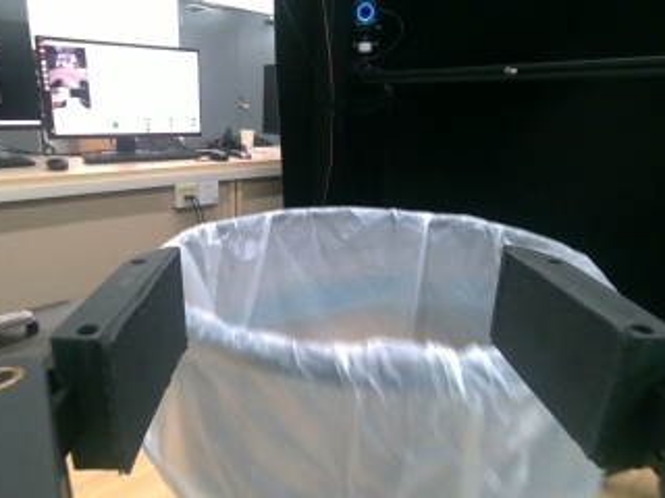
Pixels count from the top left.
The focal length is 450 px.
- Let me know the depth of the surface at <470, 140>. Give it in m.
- Looks like 1.144 m.
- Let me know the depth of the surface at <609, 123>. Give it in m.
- I'd say 1.012 m.
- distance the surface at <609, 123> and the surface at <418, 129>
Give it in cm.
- 41.5 cm
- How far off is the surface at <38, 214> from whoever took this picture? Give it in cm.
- It's roughly 130.7 cm from the lens.
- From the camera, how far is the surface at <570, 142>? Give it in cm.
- Close to 105.0 cm.
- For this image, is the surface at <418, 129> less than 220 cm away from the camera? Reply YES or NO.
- YES
